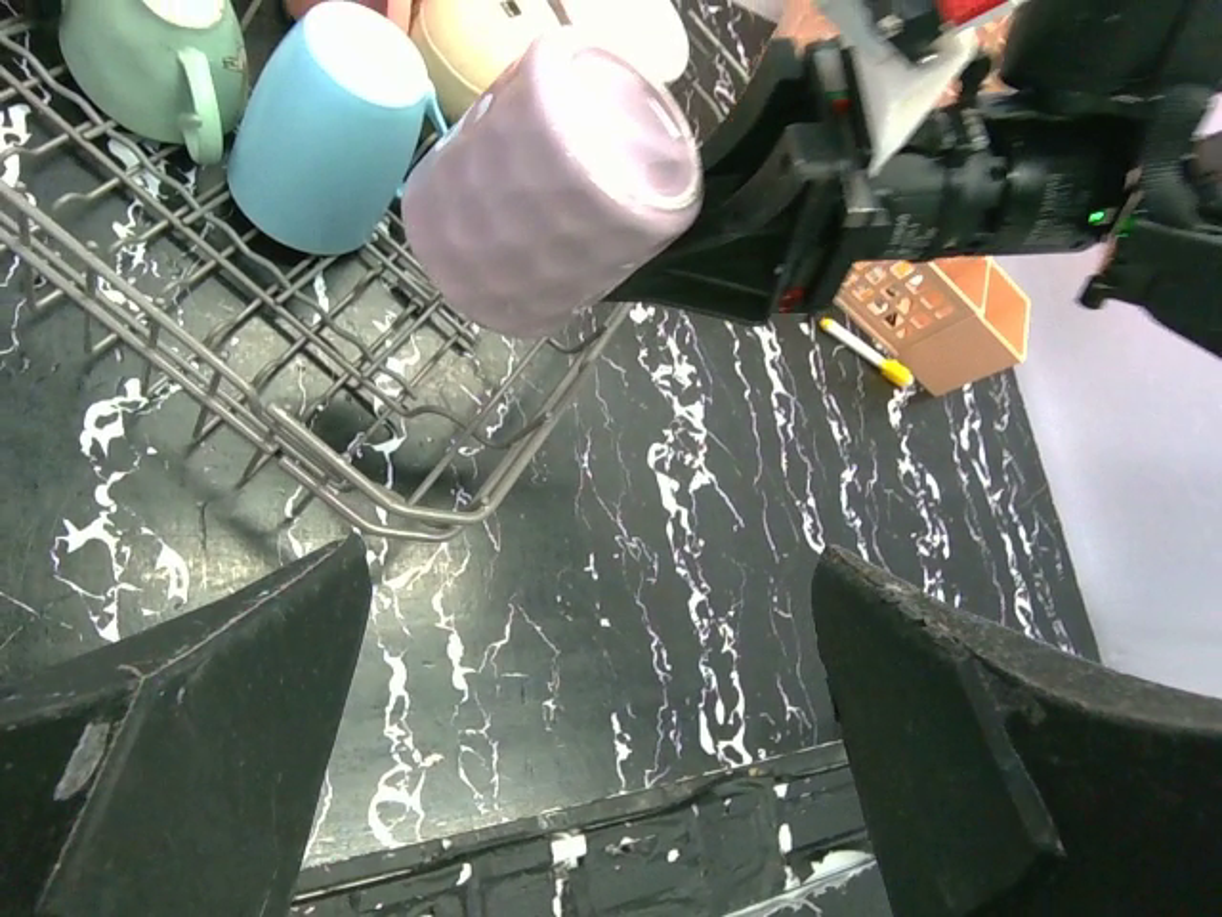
Question: Someone behind the camera is looking at the mug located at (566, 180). Which way should they turn their head to see the light blue cup, left or right?
Answer: Left.

Question: To set a sponge in the same half of the image as the light blue cup, should the robot put it in the left or right half?
Answer: Left.

